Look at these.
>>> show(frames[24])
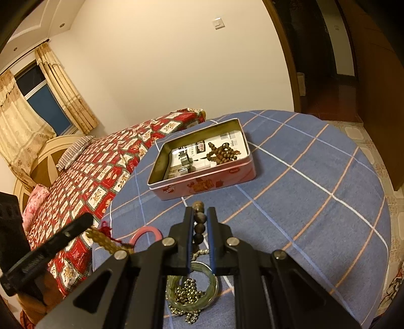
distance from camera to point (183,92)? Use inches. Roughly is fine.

The depth is 60 in.

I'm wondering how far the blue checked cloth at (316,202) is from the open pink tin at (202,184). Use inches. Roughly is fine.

Roughly 7 in.

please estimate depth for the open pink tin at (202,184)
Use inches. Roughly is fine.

Roughly 10 in from the viewpoint.

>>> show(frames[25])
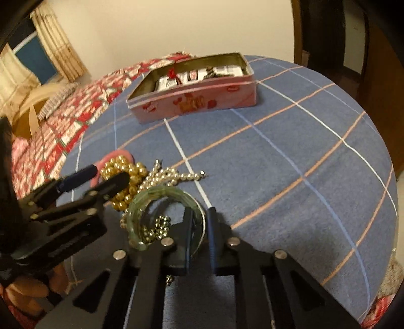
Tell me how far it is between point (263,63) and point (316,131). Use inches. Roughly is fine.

9 in or so.

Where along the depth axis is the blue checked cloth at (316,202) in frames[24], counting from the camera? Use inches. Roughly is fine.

7 in, roughly.

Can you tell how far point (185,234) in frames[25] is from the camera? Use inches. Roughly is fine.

Estimated at 3 in.

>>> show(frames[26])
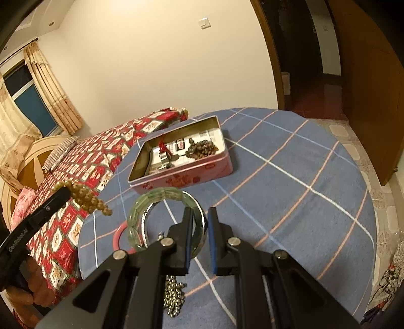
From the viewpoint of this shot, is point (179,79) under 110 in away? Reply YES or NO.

YES

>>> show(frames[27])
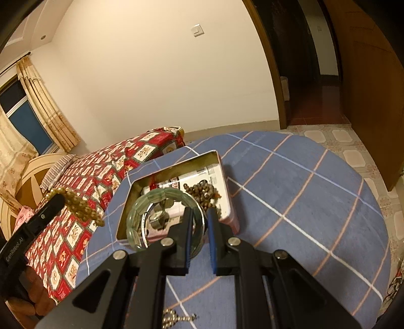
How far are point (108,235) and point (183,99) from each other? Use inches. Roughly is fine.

It comes to 54 in.

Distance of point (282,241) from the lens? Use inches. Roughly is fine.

It's roughly 6 in from the lens.

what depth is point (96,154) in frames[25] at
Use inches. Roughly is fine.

Depth: 9 in.

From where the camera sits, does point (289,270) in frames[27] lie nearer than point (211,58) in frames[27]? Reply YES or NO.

YES

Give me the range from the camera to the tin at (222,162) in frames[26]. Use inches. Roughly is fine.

Approximately 10 in.

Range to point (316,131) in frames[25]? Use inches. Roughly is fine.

That's 6 in.

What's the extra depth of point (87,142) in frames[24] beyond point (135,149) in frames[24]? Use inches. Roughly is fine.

Close to 39 in.

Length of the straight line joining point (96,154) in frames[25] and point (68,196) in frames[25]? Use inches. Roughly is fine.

Close to 3 in.

